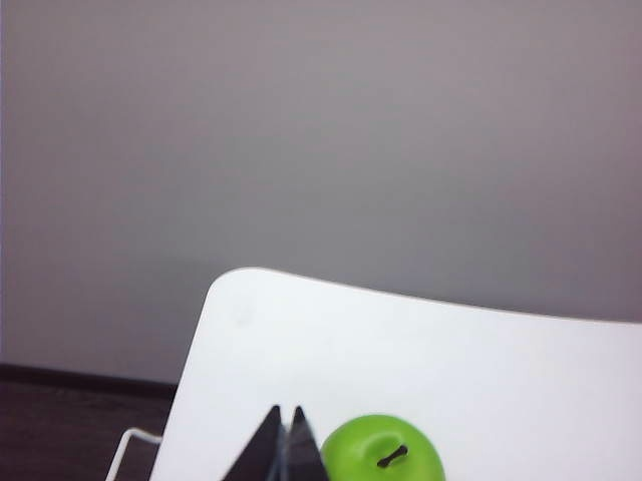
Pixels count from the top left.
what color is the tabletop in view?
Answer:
white
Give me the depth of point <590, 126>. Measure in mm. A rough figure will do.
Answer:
Around 754 mm.
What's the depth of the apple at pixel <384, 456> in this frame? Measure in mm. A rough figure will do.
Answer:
Around 266 mm.
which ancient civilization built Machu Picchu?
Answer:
The Inca built Machu Picchu in the 15th century.
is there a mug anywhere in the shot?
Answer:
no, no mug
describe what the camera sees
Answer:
A green apple with a dark stem sits on a white table near the dark gripper tips, with a plain grey wall behind.
